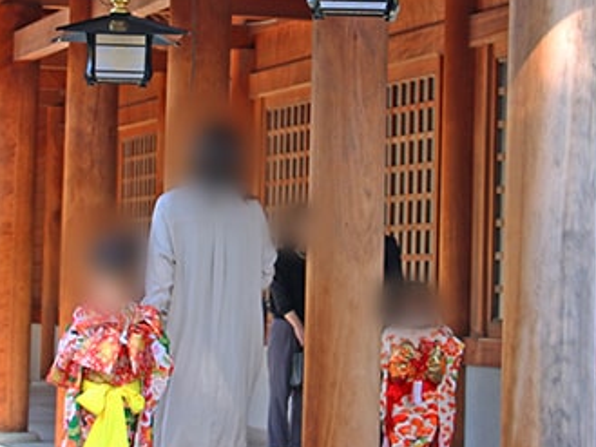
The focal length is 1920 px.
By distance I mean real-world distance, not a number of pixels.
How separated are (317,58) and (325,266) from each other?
0.98 m

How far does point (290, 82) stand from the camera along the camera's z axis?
16.4 meters

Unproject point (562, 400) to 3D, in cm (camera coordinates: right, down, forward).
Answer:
(98, 66, 708)

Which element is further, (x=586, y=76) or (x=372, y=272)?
(x=372, y=272)

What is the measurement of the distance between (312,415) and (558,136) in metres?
2.44

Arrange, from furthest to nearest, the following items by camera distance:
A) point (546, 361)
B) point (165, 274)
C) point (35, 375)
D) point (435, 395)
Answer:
point (35, 375) > point (435, 395) > point (165, 274) > point (546, 361)

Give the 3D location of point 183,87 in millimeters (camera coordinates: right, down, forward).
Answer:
(-697, -830, 11717)

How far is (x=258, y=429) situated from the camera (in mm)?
17076

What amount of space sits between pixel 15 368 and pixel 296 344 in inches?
131

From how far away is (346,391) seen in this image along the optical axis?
29.3 ft

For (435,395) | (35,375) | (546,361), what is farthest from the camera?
(35,375)

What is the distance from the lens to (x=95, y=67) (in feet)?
36.3

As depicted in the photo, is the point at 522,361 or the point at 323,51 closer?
the point at 522,361

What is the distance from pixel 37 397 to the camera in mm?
20827

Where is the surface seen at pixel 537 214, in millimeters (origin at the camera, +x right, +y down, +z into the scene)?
(889, -34, 7110)

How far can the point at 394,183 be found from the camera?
48.8 ft

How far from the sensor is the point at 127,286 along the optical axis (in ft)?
28.5

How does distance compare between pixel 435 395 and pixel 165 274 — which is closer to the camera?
pixel 165 274

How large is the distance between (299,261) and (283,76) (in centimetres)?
471

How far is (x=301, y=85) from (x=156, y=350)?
7711mm

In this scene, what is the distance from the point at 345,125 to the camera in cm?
894

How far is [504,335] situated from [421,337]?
352 cm

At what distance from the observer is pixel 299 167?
1633 cm
